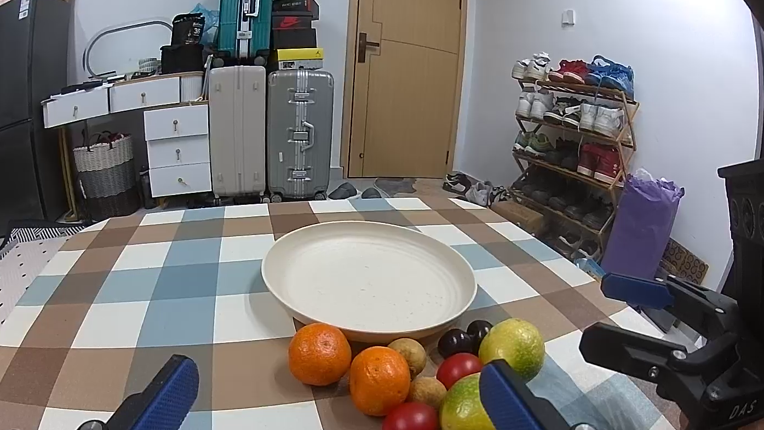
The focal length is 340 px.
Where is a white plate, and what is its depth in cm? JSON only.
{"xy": [373, 280], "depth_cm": 32.6}
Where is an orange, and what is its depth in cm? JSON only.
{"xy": [379, 371], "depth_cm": 18.0}
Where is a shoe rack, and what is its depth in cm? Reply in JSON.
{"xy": [604, 97], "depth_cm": 108.2}
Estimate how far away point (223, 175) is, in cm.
181.2
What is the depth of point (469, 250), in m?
0.416
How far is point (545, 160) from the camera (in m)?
1.588
